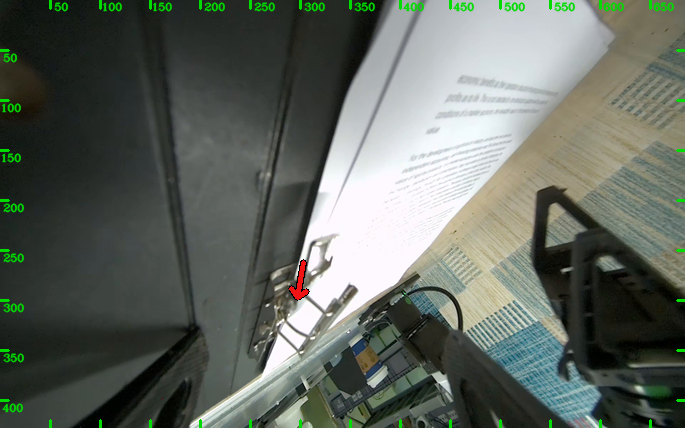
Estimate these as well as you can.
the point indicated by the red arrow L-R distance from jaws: Left by 0.018 meters.
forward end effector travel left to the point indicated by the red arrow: 0.034 meters.
